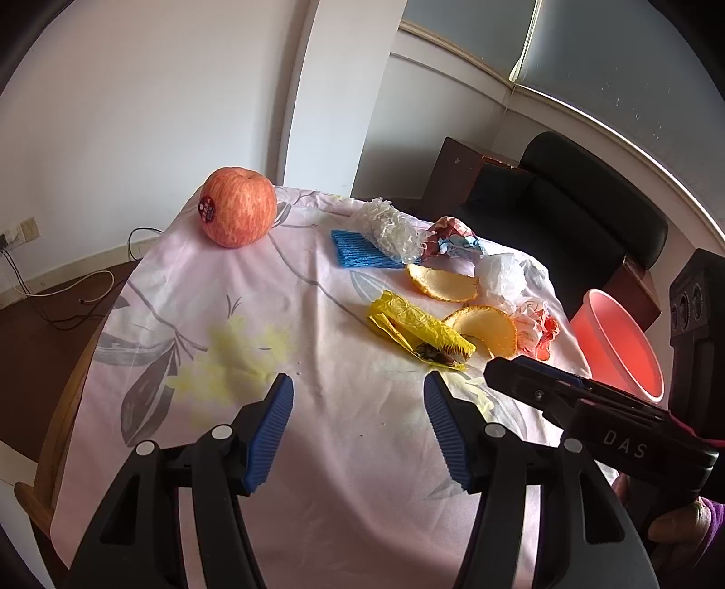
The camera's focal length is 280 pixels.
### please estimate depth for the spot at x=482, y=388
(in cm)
Approx. 21.4 cm.

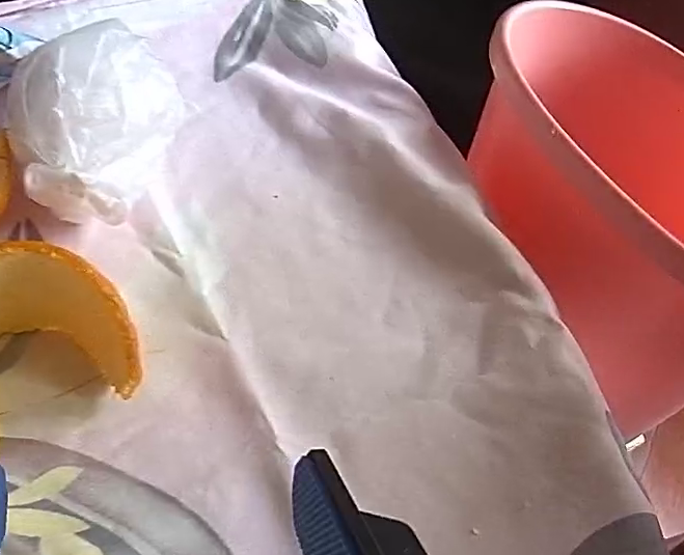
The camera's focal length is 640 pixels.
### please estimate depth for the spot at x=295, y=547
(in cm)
Approx. 15.8 cm.

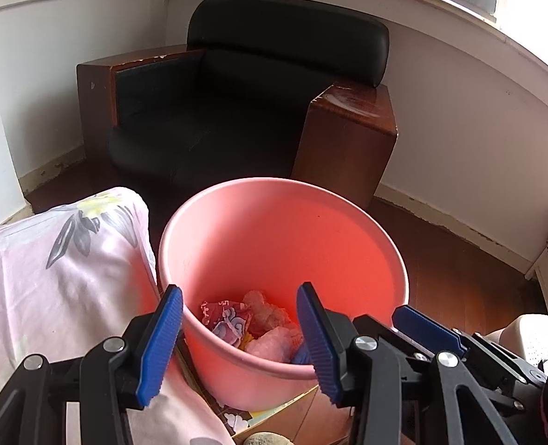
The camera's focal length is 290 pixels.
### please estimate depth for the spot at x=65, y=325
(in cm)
Approx. 17.6 cm.

